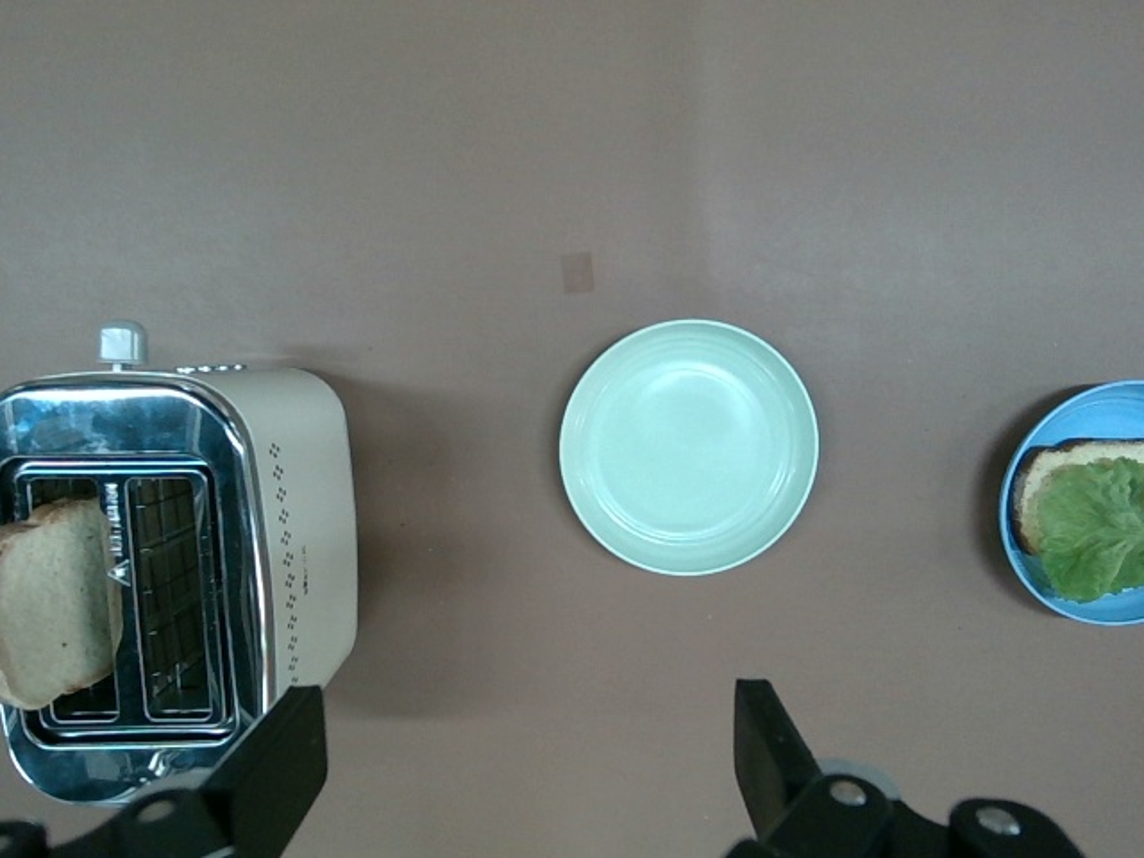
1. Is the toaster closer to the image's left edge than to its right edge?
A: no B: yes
B
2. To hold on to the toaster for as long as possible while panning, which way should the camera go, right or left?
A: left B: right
A
